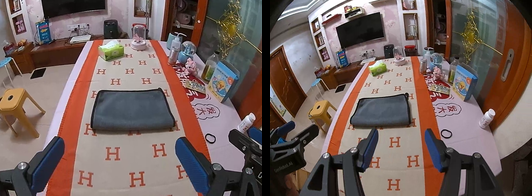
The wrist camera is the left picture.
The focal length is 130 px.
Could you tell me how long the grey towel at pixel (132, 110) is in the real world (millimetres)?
Approx. 298 mm
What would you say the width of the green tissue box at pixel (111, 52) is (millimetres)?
Approx. 158 mm
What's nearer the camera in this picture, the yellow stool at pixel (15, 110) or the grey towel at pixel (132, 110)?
The grey towel
